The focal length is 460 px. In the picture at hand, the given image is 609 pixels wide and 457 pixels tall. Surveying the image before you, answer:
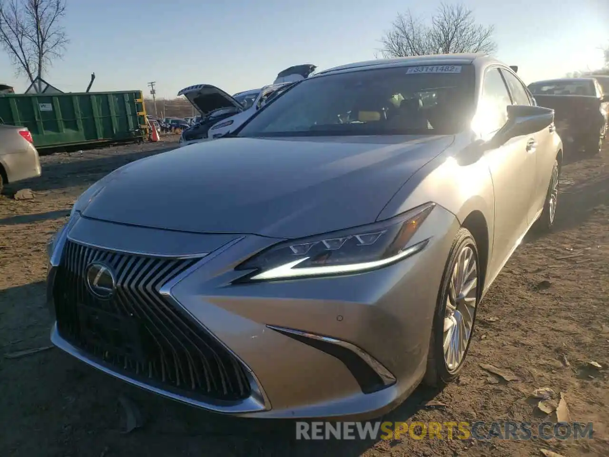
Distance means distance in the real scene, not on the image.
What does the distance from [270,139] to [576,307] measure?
227 centimetres

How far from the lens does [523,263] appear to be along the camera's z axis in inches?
153

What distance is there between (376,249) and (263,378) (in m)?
0.58

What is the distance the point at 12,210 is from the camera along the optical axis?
21.5ft

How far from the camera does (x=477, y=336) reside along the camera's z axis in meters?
2.76

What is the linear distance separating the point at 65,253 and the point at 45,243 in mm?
3208

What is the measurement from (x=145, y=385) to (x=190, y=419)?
47 cm

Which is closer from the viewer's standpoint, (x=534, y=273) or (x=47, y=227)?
(x=534, y=273)

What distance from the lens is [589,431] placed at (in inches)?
76.4

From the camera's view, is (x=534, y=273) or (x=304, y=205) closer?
(x=304, y=205)

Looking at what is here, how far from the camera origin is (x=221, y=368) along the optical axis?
1.59 meters

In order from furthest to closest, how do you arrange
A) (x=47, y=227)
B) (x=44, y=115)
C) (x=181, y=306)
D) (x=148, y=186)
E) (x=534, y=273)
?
(x=44, y=115) > (x=47, y=227) > (x=534, y=273) > (x=148, y=186) > (x=181, y=306)

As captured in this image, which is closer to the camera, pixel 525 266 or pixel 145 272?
pixel 145 272

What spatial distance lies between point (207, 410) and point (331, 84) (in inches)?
95.9

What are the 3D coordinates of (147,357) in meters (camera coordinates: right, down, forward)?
(-0.57, 0.47, 1.70)

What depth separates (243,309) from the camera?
1.52 m

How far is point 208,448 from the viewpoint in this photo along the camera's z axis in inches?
75.1

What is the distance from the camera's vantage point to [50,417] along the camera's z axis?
211 centimetres

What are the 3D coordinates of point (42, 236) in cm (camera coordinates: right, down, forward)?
(-285, 9, 505)

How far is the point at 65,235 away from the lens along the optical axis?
2.02 metres

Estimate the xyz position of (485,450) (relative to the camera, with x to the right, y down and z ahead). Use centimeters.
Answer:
(72, 89, 186)

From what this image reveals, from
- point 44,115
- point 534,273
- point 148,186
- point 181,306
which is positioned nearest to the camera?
point 181,306

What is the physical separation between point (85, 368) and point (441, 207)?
2008 millimetres
